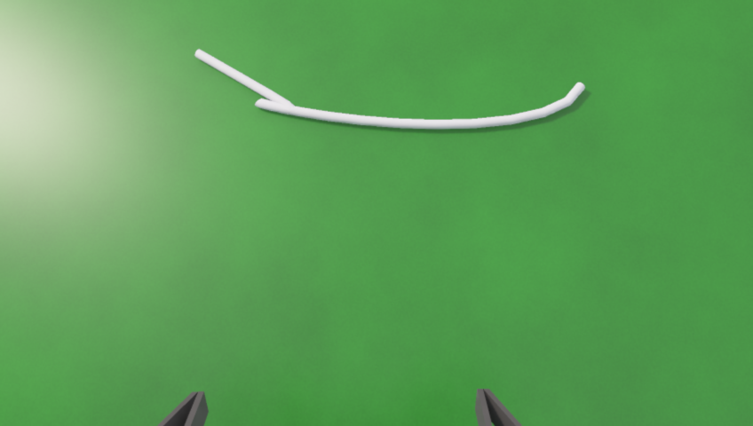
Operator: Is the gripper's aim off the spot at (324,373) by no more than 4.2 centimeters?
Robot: yep
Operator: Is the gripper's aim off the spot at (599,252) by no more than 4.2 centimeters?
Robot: nope
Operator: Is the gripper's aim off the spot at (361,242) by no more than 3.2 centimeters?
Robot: yep
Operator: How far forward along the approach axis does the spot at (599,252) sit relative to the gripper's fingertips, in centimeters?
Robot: 5.7 centimeters
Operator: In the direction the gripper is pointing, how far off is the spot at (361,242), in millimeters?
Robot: 61 millimeters
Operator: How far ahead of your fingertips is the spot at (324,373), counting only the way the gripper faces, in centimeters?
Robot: 3.2 centimeters
